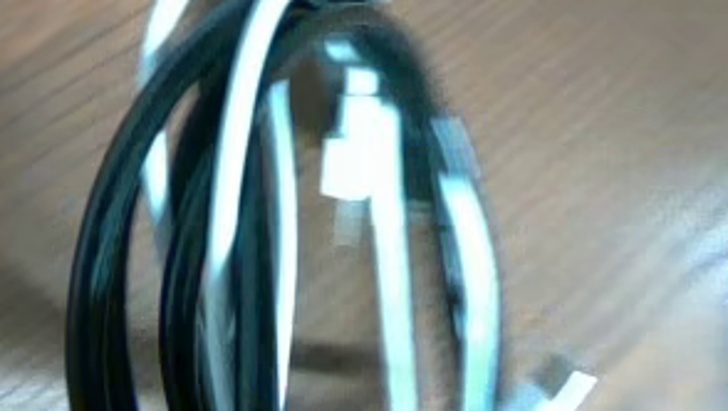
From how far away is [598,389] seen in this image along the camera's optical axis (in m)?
0.260

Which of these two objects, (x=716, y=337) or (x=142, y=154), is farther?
(x=716, y=337)

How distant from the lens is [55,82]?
0.178 meters

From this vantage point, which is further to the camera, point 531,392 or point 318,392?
point 531,392

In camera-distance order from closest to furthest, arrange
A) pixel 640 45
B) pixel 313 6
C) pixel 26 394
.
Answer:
pixel 313 6 → pixel 26 394 → pixel 640 45

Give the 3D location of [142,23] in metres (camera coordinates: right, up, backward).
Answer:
(-0.055, 0.045, -0.192)

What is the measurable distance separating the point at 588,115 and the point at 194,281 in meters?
0.205

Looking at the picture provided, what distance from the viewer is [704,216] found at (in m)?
0.297

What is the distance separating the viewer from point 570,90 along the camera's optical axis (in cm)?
26.9

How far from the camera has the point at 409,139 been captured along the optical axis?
22.1 cm

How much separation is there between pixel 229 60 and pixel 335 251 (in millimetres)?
118

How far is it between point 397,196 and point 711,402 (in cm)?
14.1

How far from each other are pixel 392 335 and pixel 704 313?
128 mm

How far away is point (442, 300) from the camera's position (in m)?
0.232

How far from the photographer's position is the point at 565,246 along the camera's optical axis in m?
0.259

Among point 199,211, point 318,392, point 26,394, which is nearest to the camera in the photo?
point 199,211

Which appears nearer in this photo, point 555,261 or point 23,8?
point 23,8

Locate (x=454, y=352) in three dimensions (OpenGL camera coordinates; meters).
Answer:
(0.024, -0.041, -0.232)

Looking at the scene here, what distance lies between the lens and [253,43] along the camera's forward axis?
0.100 meters

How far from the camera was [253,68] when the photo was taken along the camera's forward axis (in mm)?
99

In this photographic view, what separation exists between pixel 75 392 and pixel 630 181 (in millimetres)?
221

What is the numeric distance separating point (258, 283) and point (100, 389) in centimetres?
2.5

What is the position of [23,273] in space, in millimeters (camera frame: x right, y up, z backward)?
(-75, -15, -170)
